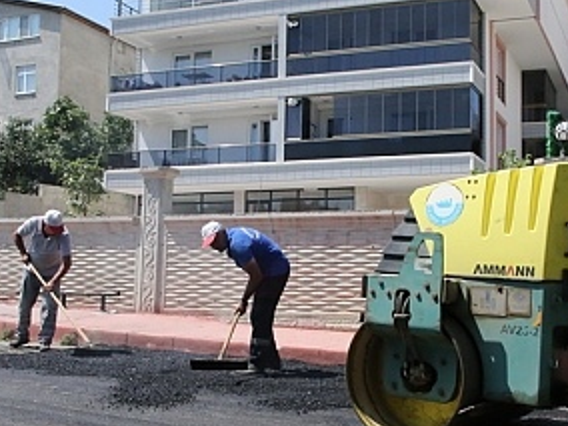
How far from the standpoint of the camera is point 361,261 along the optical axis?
1124 cm

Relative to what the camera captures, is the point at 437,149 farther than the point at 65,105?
No

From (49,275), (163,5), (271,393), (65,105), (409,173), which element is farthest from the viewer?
(65,105)

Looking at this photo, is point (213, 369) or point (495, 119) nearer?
point (213, 369)

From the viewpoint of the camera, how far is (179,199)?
31.1 m

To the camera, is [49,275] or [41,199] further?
[41,199]

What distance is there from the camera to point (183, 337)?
407 inches

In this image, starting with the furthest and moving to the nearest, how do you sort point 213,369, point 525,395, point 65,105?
point 65,105, point 213,369, point 525,395

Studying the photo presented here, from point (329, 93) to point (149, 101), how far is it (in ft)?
23.9

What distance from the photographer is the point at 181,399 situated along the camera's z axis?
6266 mm

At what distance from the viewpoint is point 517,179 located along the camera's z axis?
4630mm

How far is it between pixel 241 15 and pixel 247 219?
1871 cm

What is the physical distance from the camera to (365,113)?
27311 millimetres

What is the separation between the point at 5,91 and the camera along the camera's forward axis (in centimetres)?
4421

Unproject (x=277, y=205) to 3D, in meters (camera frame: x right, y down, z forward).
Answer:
(-0.23, -0.27, 29.21)

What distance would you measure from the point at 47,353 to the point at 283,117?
2021 cm

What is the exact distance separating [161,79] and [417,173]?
35.9 ft

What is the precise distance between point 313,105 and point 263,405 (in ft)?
76.1

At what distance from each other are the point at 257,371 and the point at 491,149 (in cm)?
2141

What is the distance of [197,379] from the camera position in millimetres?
7148

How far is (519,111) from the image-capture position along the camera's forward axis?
32.6 m

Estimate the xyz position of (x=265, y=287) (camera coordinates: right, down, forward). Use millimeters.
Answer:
(-176, 703, 7884)

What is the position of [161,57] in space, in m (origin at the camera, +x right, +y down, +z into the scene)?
(-4.72, -6.00, 32.63)
